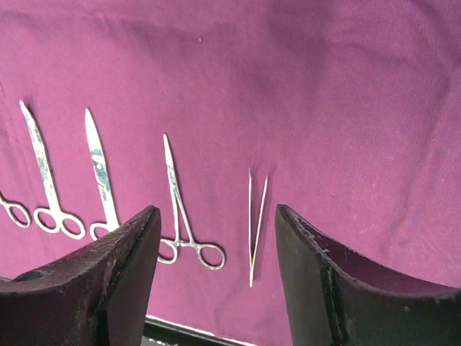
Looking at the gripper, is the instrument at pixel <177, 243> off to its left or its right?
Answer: left
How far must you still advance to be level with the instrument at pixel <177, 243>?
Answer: approximately 0.050 metres
